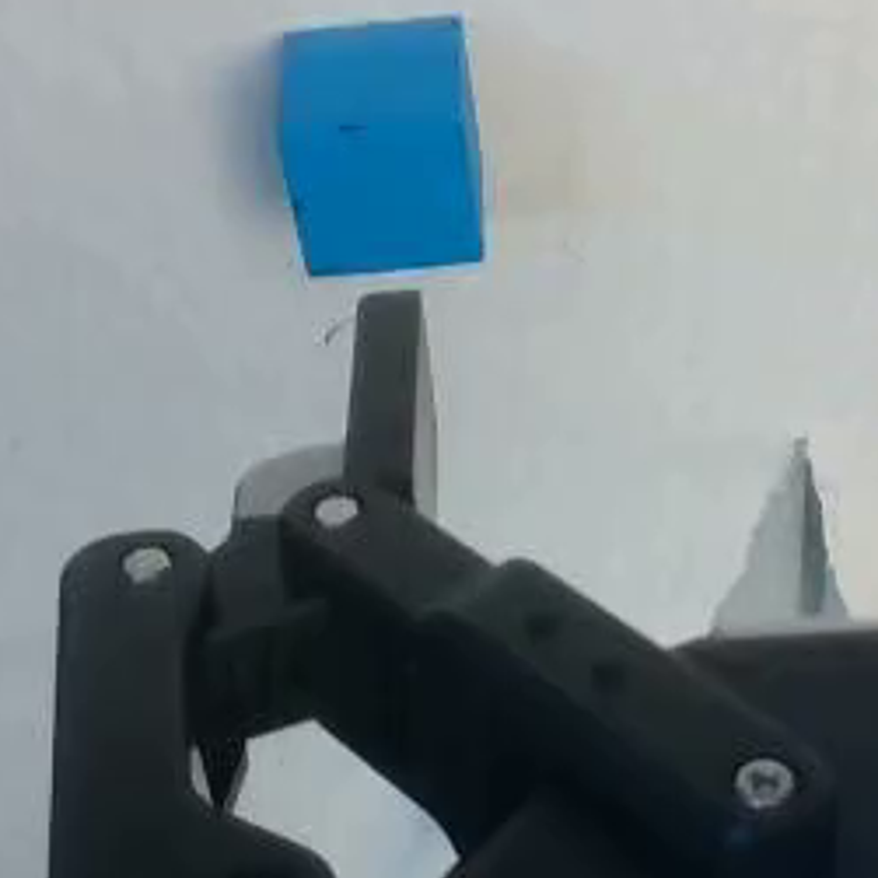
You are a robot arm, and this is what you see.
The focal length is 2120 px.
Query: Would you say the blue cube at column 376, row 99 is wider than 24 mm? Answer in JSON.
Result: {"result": true}
